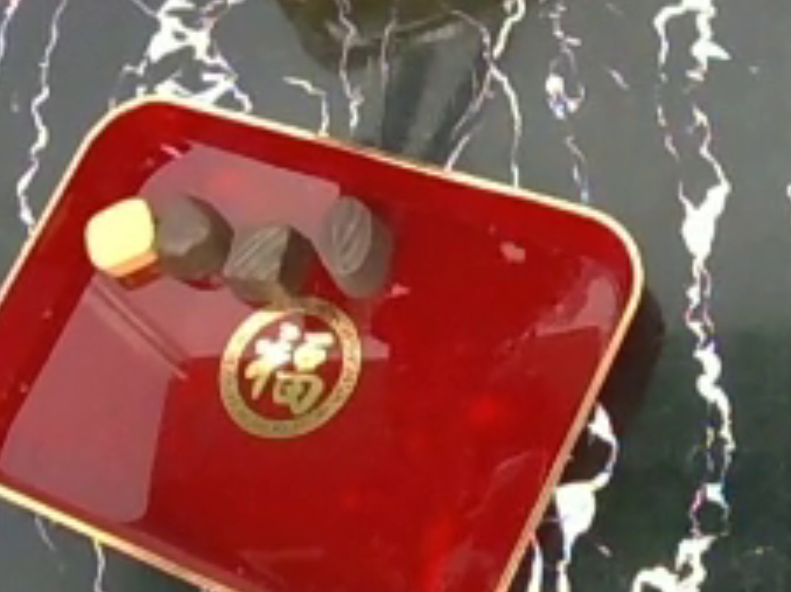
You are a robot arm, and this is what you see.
Query: Which of these is longer in real life, the glossy red tray located at <341, 460> or the gold emblem located at <295, 355>?
Result: the glossy red tray
Query: Up or down in the image: which way must the glossy red tray located at <341, 460> move to reach the gold emblem located at <295, 355>?
Result: up
